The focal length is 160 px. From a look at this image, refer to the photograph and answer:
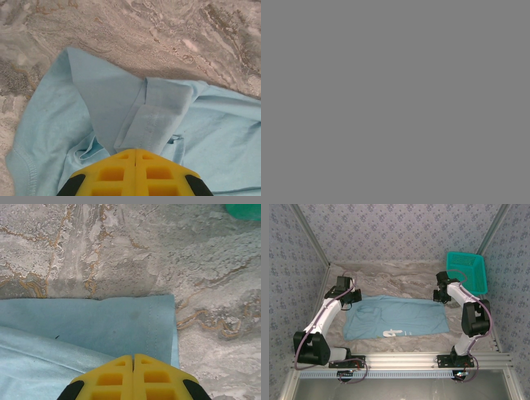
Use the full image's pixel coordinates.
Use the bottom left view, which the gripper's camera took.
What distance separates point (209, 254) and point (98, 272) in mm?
99

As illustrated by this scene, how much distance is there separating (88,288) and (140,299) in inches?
1.92

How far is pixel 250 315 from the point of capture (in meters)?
0.150

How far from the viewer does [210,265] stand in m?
0.141

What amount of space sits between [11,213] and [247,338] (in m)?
0.243

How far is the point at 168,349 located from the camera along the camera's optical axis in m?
0.138

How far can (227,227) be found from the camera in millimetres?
135

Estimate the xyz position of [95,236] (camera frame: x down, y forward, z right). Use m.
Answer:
(-0.057, 0.137, -0.030)

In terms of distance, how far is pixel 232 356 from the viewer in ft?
0.522

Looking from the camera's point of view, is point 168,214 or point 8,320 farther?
point 8,320

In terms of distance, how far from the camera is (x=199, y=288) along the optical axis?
0.145m

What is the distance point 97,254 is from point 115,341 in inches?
3.20

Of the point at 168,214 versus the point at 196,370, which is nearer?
the point at 168,214

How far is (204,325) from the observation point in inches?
6.00

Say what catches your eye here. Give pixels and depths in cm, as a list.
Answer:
- t-shirt [102, 322]: 15.4 cm

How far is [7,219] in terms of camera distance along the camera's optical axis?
0.134 m

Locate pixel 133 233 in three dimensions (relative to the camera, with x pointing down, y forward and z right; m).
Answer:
(-0.059, 0.136, 0.002)
